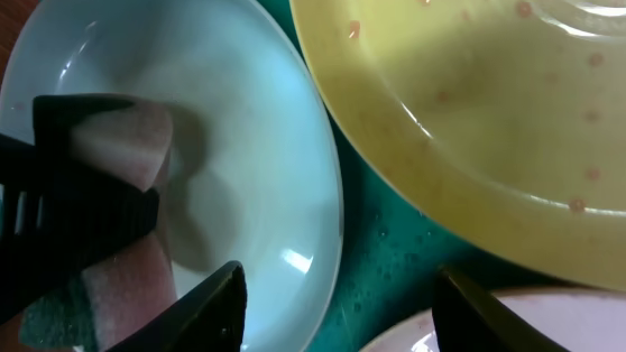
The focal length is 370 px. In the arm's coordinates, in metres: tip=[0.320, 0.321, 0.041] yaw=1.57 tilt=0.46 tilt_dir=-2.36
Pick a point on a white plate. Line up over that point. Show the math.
White plate: at (147, 28)
Spot straight below the gripper: (378, 227)
Offset right in the image ≈ -0.110 m
Offset up in the image ≈ 0.082 m
Image right, in the arm's axes = (cos(yaw), sin(yaw)) = (cos(1.57), sin(1.57)) = (0.001, 1.000)
Image up, in the arm's axes = (-sin(yaw), cos(yaw)) = (-1.000, 0.001)
Move = offset right · image right + offset up · image up = -0.110 · (0.001, 1.000) + 0.082 · (-1.000, 0.001) = (-0.082, -0.110) m
Target = tip + move = (0.320, 0.321) + (-0.082, -0.110) = (0.238, 0.211) m
Distance to move = √((-0.082)² + (-0.110)²) = 0.137 m
Lined up to begin with (within 0.02 m)? 0.137 ≥ 0.02, so no
